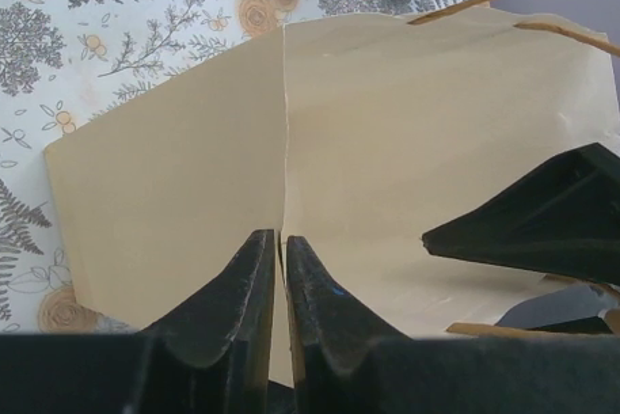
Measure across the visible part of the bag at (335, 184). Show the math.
True size ≈ 33.7 cm
Opposite edges: (64, 237), (619, 130)
Size in pixels = √((619 − 64)² + (237 − 130)²) = 565 px
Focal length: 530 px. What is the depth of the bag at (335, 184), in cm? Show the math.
Distance from the camera = focal length × true size / size in pixels = 530 × 33.7 / 565 = 31.6 cm
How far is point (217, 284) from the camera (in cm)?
10.2
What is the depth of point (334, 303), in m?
0.09
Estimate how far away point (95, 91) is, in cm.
38.4
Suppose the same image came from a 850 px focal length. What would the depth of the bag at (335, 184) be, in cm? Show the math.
Distance from the camera = focal length × true size / size in pixels = 850 × 33.7 / 565 = 50.7 cm
